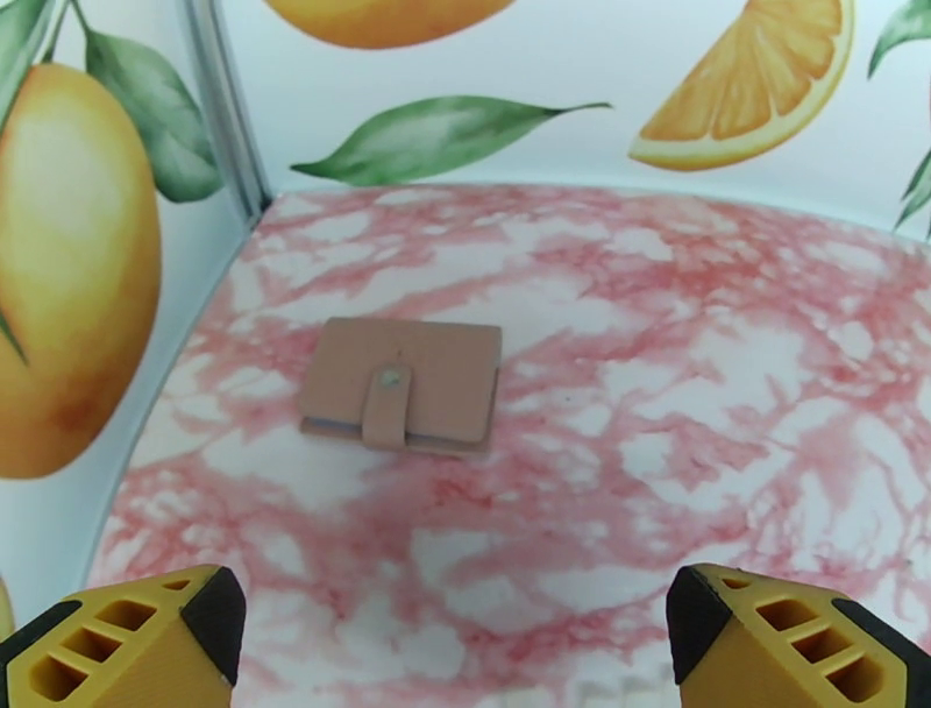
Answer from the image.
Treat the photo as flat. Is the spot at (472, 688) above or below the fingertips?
below
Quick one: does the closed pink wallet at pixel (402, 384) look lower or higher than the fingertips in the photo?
higher
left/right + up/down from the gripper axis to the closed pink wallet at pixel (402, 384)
left: 2.9 cm, then down: 4.3 cm
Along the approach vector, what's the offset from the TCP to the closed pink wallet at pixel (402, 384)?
16.0 cm
